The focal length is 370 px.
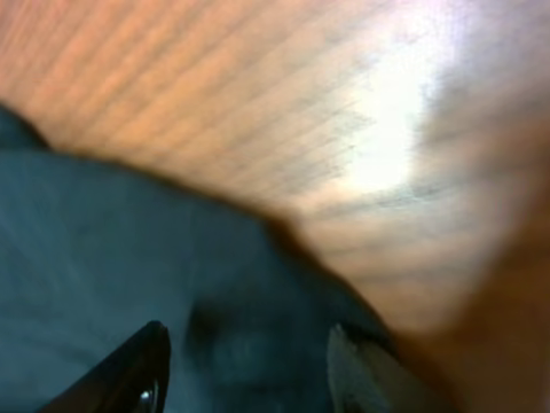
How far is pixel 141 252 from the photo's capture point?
126 millimetres

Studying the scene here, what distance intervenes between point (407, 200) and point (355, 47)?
3.7cm

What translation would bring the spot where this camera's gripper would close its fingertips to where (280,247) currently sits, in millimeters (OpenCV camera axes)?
(8, -23, 9)

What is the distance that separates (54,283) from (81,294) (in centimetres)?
1.9

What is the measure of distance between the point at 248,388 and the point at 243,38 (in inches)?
3.92

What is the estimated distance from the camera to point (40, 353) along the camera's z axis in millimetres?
174

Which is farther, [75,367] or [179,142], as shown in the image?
[75,367]

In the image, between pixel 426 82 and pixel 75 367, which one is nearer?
pixel 426 82

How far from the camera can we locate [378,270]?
0.09 meters

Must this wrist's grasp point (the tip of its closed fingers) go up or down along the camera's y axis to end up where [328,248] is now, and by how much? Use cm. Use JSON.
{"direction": "up", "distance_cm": 2.4}

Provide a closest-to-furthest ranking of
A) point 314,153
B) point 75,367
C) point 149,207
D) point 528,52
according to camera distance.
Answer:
point 528,52
point 314,153
point 149,207
point 75,367

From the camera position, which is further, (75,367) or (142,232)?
(75,367)

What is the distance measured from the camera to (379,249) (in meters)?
0.09

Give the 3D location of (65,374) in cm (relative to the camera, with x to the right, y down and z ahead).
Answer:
(-9.9, 7.9, 16.8)

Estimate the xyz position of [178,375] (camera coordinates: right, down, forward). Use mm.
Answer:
(-32, 55, 120)

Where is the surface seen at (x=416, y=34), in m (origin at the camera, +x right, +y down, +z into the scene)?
(0.030, -0.036, 0.080)

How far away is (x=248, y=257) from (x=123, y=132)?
61 millimetres

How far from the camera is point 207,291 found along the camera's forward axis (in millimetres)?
113

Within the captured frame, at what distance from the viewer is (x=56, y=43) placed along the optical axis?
0.420 ft

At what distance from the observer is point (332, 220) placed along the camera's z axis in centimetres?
9.5

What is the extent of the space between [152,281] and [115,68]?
2.84 inches

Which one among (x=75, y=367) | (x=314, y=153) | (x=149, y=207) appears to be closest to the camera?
(x=314, y=153)

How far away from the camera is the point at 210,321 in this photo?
113 mm

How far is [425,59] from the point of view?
8.0 cm

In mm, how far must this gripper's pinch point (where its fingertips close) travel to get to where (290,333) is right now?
14

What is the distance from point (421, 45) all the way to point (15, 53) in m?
0.15

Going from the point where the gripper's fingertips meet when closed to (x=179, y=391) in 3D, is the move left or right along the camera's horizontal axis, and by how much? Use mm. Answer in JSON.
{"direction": "left", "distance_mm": 24}
